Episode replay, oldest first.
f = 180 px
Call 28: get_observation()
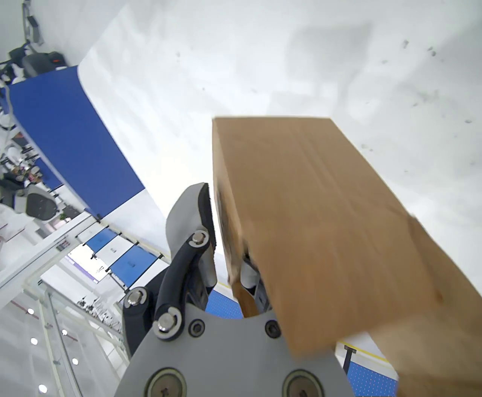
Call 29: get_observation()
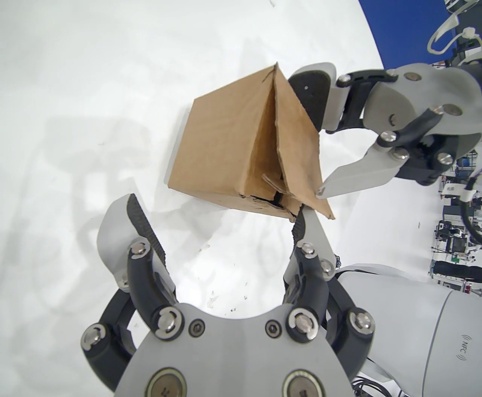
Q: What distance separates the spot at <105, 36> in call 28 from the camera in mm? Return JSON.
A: {"estimate_mm": 289}
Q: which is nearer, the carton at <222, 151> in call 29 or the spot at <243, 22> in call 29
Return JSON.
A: {"estimate": "carton at <222, 151> in call 29"}
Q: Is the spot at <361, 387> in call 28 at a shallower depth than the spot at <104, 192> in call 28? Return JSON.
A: {"estimate": false}
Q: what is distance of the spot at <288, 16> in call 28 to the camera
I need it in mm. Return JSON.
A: {"estimate_mm": 156}
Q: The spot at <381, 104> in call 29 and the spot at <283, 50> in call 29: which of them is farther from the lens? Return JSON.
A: {"estimate": "spot at <283, 50> in call 29"}
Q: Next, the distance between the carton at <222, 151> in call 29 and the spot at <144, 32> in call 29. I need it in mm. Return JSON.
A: {"estimate_mm": 136}
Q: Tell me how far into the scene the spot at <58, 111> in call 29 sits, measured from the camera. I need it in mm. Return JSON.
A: {"estimate_mm": 119}
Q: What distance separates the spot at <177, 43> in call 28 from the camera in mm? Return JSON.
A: {"estimate_mm": 232}
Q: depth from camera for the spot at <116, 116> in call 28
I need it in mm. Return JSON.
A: {"estimate_mm": 426}
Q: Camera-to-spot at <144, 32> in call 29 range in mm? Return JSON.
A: {"estimate_mm": 144}
